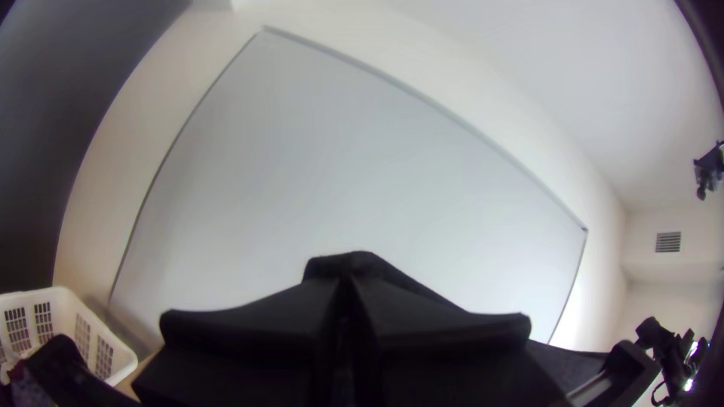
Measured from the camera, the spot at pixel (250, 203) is 81.5 cm away.
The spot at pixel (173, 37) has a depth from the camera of 87.8 cm.
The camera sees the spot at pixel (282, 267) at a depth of 79.7 cm.
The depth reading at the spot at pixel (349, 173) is 85.0 cm.
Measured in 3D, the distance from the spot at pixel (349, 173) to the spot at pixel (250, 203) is 34.2 cm.
